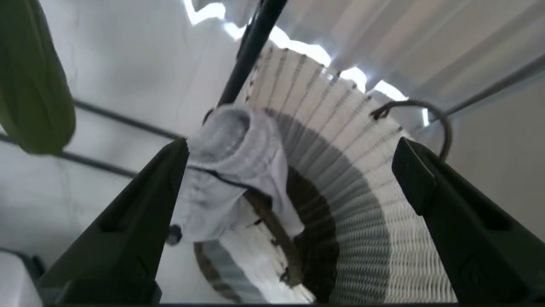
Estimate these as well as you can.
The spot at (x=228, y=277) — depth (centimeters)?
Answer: ~49.8 centimeters
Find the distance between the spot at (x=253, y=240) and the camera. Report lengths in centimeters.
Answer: ~33.4 centimeters
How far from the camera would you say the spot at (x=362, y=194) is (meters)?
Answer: ~0.594 meters
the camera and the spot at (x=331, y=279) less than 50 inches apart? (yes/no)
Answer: yes
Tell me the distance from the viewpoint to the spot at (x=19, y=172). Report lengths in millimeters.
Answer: ~621 millimeters
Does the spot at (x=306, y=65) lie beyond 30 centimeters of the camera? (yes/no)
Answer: yes
